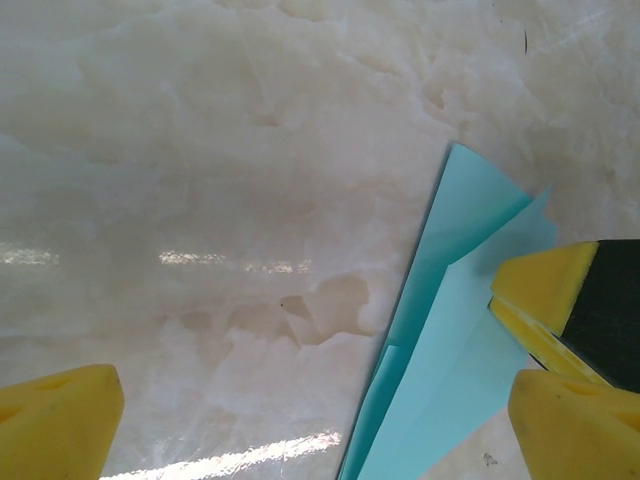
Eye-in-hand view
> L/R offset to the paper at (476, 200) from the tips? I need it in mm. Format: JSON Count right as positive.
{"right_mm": 80}
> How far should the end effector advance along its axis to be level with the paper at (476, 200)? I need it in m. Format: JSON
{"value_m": 0.117}
